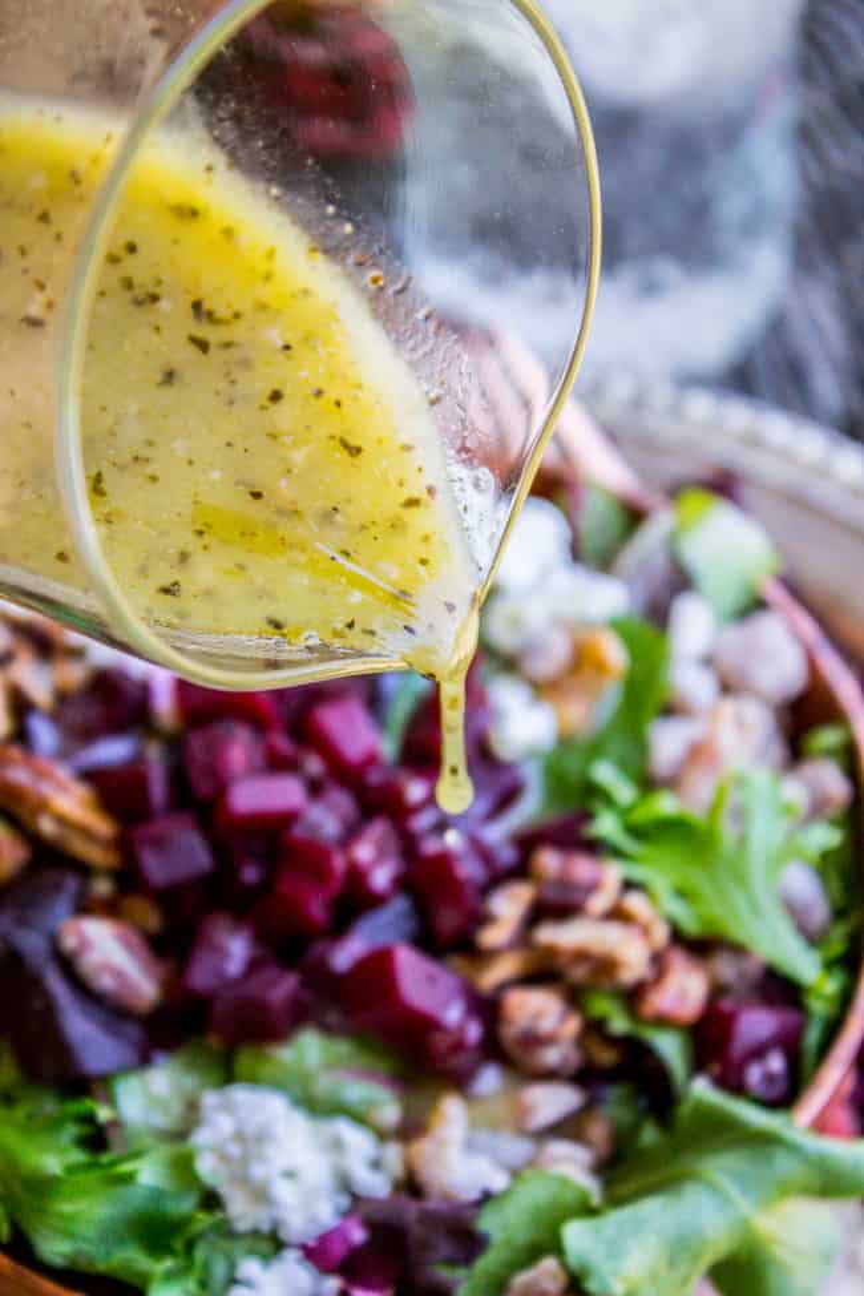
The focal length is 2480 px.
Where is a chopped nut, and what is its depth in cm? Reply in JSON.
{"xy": [597, 951], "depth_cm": 36.4}
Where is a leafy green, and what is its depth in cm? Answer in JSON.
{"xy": [721, 865], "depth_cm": 37.9}
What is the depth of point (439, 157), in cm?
30.5
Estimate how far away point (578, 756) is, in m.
0.402
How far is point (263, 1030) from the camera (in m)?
0.354
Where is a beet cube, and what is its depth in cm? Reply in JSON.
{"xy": [257, 1006], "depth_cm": 35.2}
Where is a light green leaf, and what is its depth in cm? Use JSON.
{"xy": [327, 1076], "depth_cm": 35.4}
